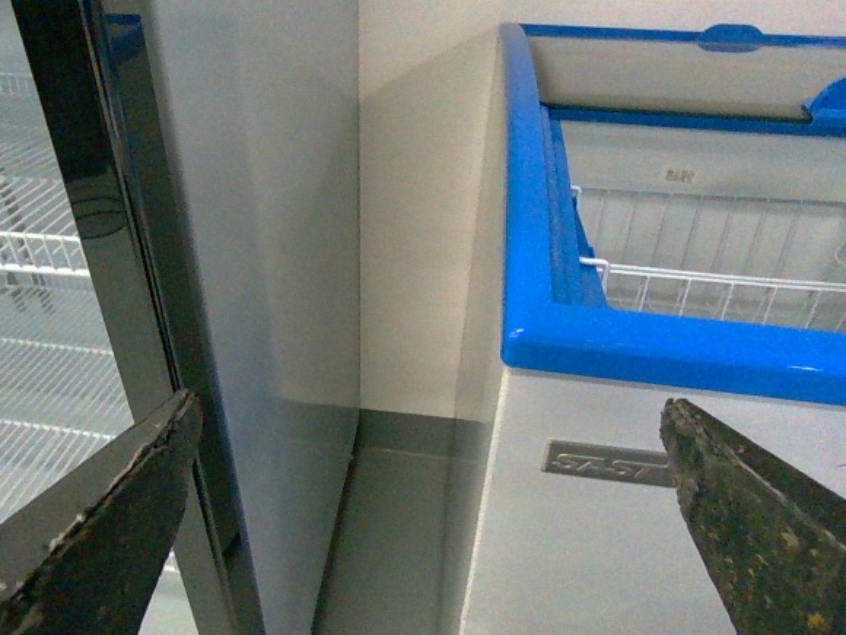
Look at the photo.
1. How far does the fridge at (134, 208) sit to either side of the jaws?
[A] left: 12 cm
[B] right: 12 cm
A
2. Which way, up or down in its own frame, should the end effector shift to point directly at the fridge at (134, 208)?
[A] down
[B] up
A
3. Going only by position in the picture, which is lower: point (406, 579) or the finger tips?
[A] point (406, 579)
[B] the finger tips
A
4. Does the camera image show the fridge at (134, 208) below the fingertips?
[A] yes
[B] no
B
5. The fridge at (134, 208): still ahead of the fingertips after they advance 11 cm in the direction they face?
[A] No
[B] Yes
B
